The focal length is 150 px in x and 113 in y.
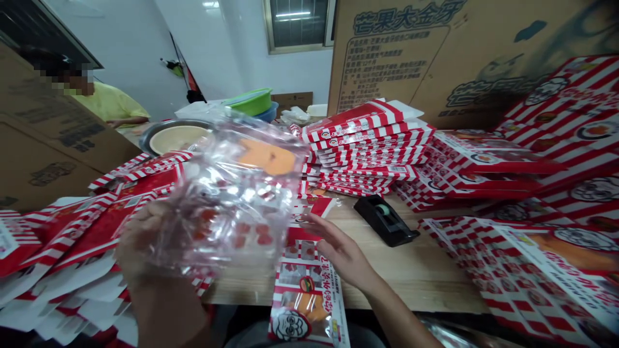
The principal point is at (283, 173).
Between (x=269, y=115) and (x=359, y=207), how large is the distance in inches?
29.49

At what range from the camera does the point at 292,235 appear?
36.3 cm

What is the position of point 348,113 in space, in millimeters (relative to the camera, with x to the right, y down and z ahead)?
(161, -196, 377)

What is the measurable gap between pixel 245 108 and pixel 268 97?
0.152 metres

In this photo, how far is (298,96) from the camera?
5.903ft

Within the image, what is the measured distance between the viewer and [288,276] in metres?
0.315

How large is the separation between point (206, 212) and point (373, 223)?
0.416 m

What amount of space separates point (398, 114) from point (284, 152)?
25.3 cm

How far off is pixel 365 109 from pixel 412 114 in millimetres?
96

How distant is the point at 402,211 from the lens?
440 mm

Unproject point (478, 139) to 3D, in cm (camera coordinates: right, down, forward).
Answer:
(44.8, -10.1, 34.9)

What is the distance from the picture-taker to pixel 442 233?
1.209 feet

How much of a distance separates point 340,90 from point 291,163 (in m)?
0.309

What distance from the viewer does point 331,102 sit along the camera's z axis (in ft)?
1.276

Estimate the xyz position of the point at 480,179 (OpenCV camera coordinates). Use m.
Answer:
(0.406, 0.019, 0.314)

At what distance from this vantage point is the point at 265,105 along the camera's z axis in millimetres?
788

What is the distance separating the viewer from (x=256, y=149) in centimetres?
20.3

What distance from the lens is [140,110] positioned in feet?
3.931
